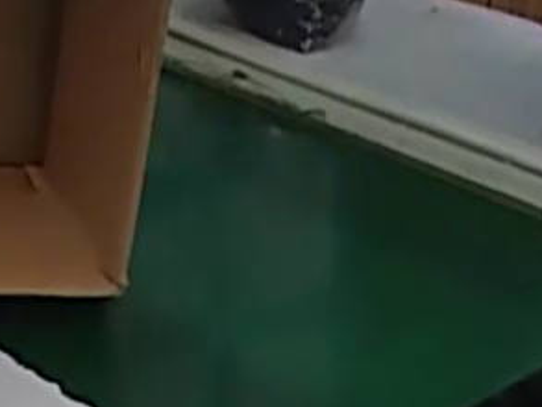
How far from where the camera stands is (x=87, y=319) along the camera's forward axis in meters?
1.105

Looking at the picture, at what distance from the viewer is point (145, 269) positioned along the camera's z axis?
105.0cm

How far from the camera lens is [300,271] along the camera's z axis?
105.1 cm

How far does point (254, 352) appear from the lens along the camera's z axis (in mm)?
1111

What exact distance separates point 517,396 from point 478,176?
0.233 m

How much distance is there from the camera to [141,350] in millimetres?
1132

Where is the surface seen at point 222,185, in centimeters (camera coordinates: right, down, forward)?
(-3.6, -1.3, 96.4)

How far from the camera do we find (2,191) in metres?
0.565

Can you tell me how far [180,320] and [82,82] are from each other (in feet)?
2.190

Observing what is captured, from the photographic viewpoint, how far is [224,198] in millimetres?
980

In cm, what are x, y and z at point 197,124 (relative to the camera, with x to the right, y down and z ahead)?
(-5.1, -5.4, 87.7)

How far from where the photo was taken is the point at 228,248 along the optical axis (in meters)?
1.034

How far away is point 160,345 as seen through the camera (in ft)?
3.714

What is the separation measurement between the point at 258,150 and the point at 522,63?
20.3 centimetres

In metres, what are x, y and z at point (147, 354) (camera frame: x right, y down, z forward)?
(-0.111, 0.135, 1.136)

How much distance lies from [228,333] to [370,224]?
0.573ft
